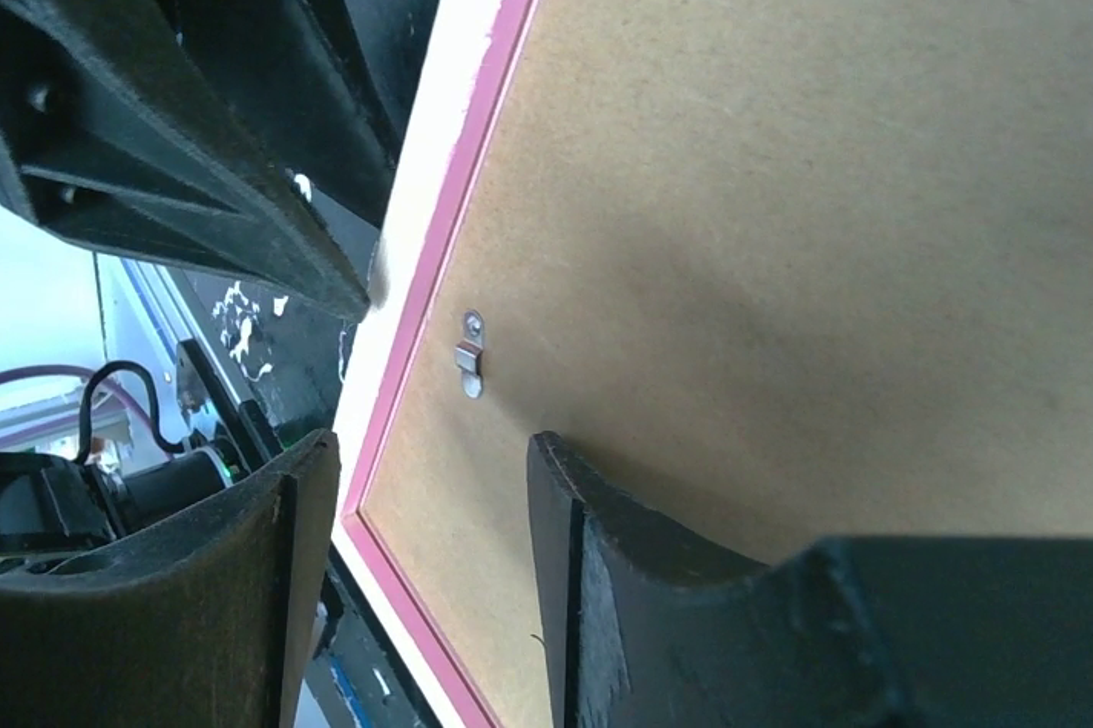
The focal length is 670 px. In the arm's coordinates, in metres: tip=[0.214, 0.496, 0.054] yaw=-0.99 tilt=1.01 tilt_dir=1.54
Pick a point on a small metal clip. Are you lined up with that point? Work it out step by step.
Small metal clip: at (469, 348)
Spot straight below the gripper: (509, 417)
Gap right in the image ≈ -0.015 m
Gap up in the image ≈ 0.013 m
Image right, in the arm's axes = (cos(yaw), sin(yaw)) = (cos(-0.99), sin(-0.99)) = (0.549, -0.836)
Image up, in the arm's axes = (-sin(yaw), cos(yaw)) = (0.836, 0.549)
Move = gap right × image right + gap up × image up = -0.015 × (0.549, -0.836) + 0.013 × (0.836, 0.549) = (0.003, 0.020) m
New position = tip + move = (0.214, 0.496) + (0.003, 0.020) = (0.217, 0.516) m
Length of the move = √(0.003² + 0.020²) = 0.02022 m
Lined up (within 0.02 m)? 0.02022 ≥ 0.02, so no
